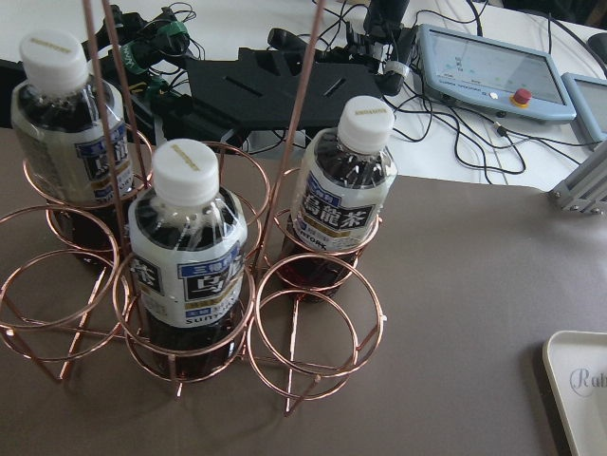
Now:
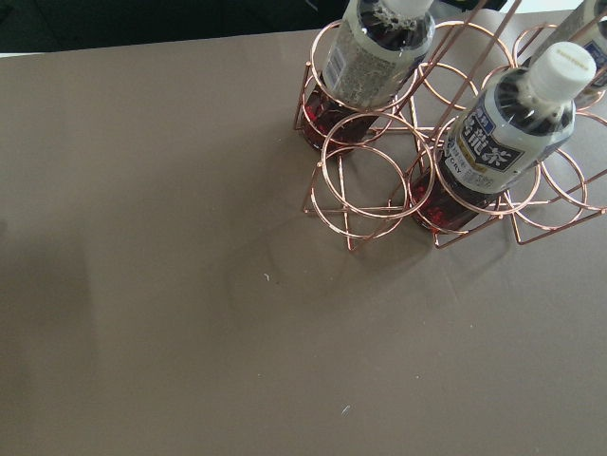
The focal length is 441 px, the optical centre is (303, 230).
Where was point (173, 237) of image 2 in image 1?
out of view
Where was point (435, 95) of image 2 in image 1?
hidden
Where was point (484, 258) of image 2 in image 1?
[236, 426]
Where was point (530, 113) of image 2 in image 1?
[157, 214]
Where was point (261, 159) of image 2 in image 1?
[13, 256]
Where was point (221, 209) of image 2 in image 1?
out of view
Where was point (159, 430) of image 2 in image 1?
out of view
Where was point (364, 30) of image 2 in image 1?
[20, 105]
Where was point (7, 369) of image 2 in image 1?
out of view
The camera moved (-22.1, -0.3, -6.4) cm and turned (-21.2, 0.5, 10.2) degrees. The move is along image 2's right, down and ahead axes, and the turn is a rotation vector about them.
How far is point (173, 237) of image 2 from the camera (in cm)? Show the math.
Match in image 1: out of view, so can't triangulate
Estimated depth ≈ 40.7 cm
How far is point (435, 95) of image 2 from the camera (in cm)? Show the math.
Match in image 1: hidden, so can't triangulate
Estimated depth ≈ 48.3 cm
